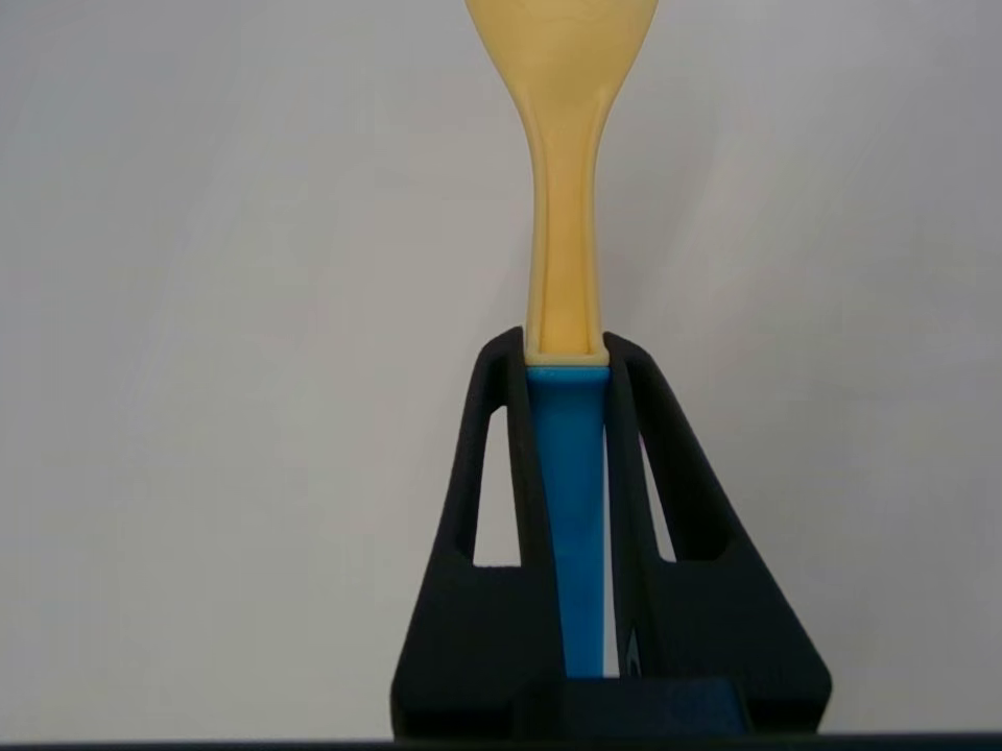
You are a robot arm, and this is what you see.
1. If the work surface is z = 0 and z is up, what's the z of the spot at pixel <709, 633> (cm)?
About 16.0 cm.
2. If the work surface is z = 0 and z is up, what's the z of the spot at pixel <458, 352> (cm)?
About 0.0 cm.
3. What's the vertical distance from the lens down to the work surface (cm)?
About 23.6 cm.
